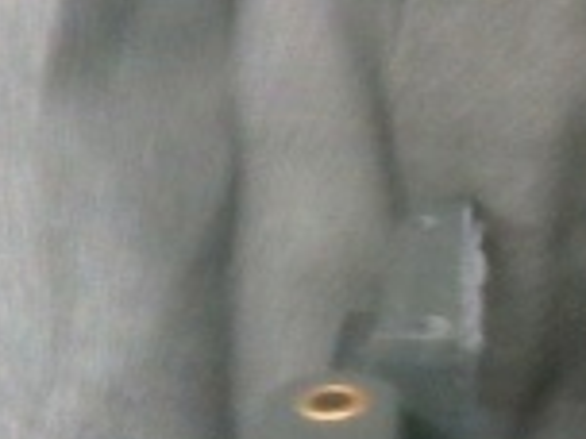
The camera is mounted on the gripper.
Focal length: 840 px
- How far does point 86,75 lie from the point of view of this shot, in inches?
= 4.5
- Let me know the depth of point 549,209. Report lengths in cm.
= 10.2
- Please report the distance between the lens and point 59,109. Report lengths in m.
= 0.114
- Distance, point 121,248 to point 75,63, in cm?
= 2.4
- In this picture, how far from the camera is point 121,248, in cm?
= 11.3
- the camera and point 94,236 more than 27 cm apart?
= no
